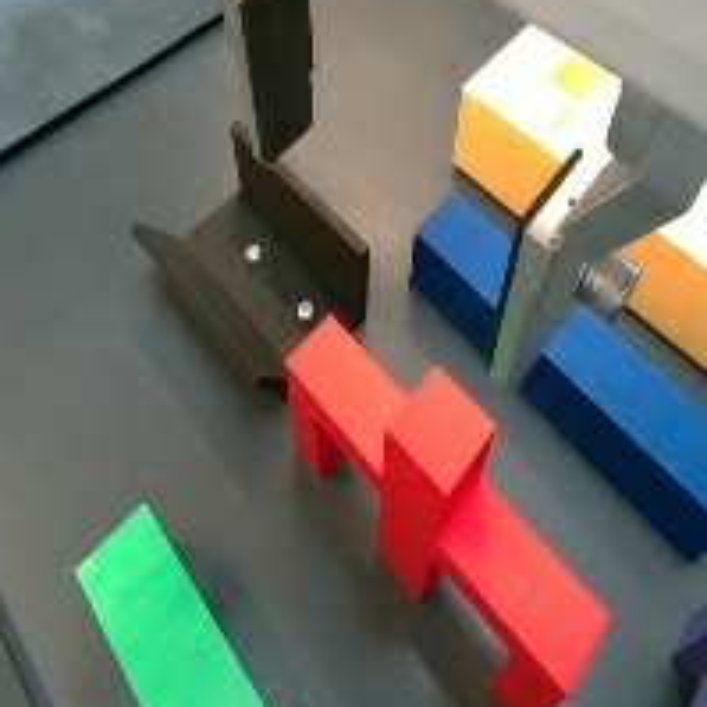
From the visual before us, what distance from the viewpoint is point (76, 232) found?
38.6 centimetres

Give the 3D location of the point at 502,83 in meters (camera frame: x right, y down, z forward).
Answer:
(0.101, -0.137, 0.372)

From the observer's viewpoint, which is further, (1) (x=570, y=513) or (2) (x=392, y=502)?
(1) (x=570, y=513)

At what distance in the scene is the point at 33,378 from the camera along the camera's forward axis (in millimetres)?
336

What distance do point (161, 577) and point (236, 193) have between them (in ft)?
0.709

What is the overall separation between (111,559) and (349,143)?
28.0 centimetres

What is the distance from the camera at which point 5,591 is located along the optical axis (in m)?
0.282

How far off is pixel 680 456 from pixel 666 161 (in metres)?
0.225

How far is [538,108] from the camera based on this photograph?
0.361m

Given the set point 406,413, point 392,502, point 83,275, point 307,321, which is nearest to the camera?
point 406,413

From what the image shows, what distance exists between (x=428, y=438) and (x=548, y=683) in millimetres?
83

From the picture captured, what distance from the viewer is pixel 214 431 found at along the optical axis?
321mm

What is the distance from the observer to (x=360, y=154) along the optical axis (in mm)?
420

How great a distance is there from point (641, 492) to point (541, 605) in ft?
0.370

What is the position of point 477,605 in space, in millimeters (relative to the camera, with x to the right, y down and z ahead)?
(50, 76, 223)

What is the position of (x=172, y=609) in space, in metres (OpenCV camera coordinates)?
(-0.079, 0.084, 0.242)

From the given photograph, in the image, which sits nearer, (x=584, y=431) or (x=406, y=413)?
(x=406, y=413)

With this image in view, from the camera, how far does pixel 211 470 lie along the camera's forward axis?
0.310 metres

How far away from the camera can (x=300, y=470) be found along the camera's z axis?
0.310 meters

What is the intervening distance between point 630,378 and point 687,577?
82 mm

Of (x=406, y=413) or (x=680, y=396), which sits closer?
(x=406, y=413)

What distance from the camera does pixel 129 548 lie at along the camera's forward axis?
0.254m

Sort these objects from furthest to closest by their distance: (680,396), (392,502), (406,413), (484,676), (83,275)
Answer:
(83,275), (680,396), (484,676), (392,502), (406,413)
